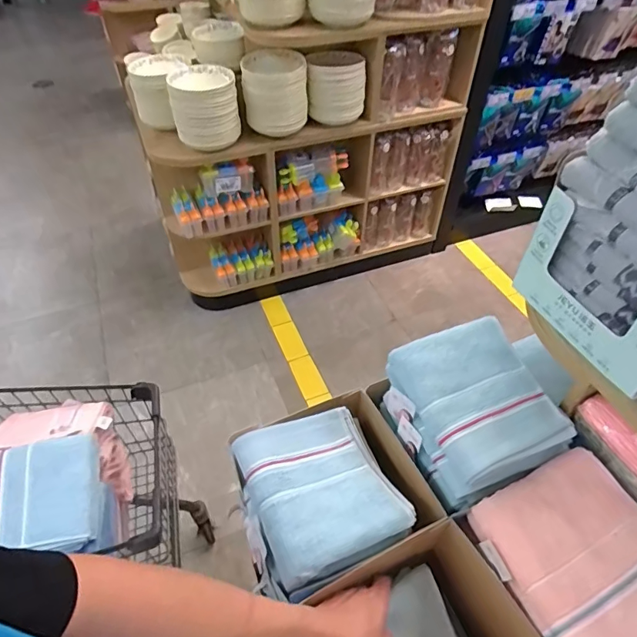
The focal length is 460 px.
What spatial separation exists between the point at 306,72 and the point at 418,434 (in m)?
1.485

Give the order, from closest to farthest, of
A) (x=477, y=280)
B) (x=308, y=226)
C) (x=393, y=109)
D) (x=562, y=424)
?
(x=562, y=424) → (x=393, y=109) → (x=308, y=226) → (x=477, y=280)

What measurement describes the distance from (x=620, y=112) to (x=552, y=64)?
2.119 meters

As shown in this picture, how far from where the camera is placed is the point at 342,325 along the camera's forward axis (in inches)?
82.81

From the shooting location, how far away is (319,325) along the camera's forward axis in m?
2.140

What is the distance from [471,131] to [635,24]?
3.167ft

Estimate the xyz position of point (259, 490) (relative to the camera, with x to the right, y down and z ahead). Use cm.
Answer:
(-6.9, 20.2, 53.6)

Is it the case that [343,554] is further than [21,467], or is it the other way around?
[21,467]

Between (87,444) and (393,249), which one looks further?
(393,249)

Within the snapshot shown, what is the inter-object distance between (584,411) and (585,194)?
0.261m

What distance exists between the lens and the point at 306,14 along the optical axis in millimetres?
1545

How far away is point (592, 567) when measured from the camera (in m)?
0.467

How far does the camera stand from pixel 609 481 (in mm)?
529

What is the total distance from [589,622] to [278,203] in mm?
1715

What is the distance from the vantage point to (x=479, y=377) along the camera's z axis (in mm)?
580

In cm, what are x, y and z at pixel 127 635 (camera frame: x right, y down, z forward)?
(-12.5, 20.7, 29.7)

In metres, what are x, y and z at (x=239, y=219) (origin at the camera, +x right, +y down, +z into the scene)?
(-0.332, -0.416, 1.921)

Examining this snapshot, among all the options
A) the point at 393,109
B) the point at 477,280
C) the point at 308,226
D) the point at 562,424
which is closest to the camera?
the point at 562,424

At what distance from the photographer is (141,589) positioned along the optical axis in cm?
31.0

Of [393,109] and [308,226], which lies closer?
[393,109]

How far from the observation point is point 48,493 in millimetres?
693

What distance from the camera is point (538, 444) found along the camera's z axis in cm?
52.9

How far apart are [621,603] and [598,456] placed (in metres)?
0.167
